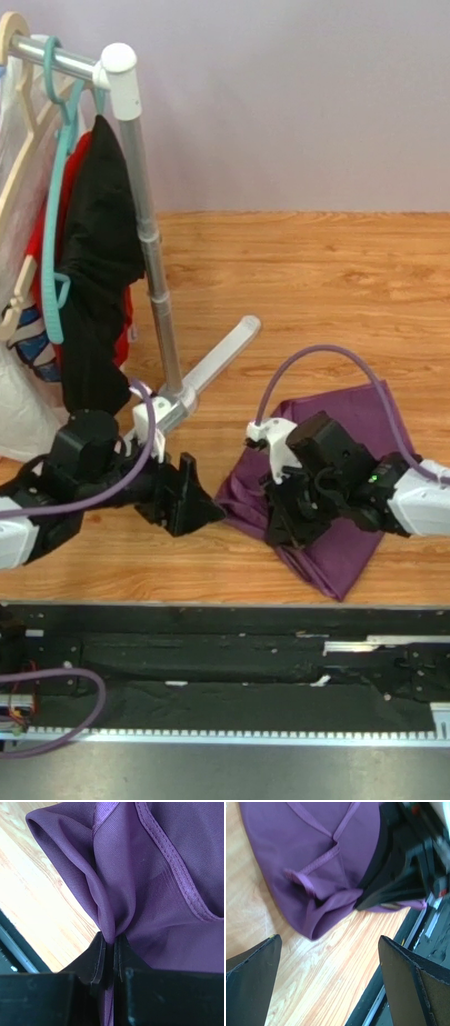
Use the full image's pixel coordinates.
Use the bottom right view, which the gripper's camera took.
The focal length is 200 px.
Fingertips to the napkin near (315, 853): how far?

0.130 meters.

